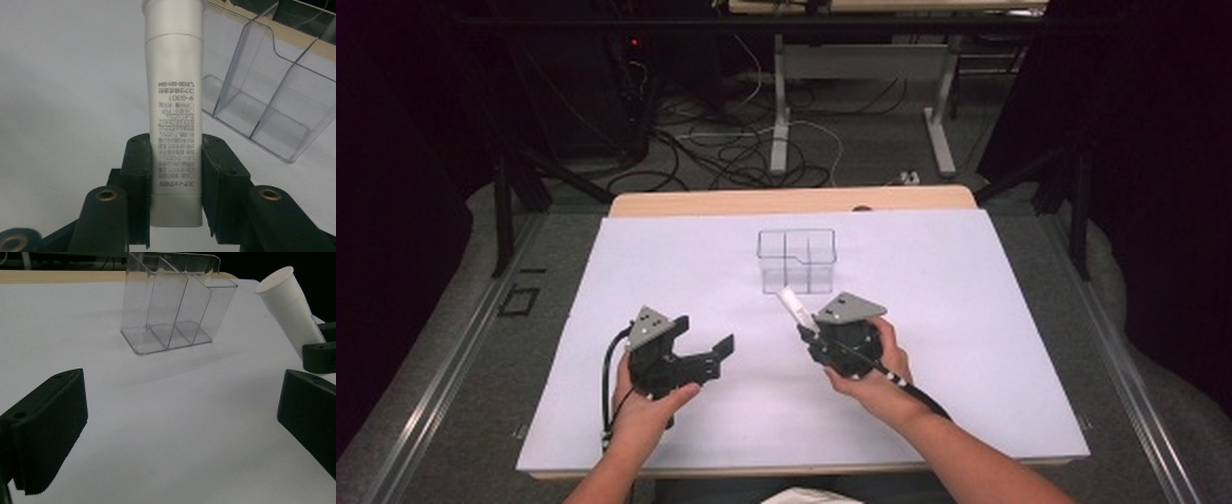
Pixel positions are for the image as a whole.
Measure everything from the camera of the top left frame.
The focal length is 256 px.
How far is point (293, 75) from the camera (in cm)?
17.7
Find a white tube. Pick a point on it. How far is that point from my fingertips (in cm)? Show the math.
Where the fingertips would meet: at (172, 154), depth ~ 11.2 cm
White tube: at (173, 105), depth ~ 8.1 cm
Forward = object depth - fingertip depth = 8.1 - 11.2 = -3.1 cm
Right of the fingertips ~ -0.2 cm
Down from the fingertips ~ -1.7 cm
Straight-line distance = sqrt(forward**2 + right**2 + down**2) = sqrt((-3.1)**2 + (-0.2)**2 + (-1.7)**2) = 3.5 cm
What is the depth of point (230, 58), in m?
0.20
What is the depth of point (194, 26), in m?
0.08
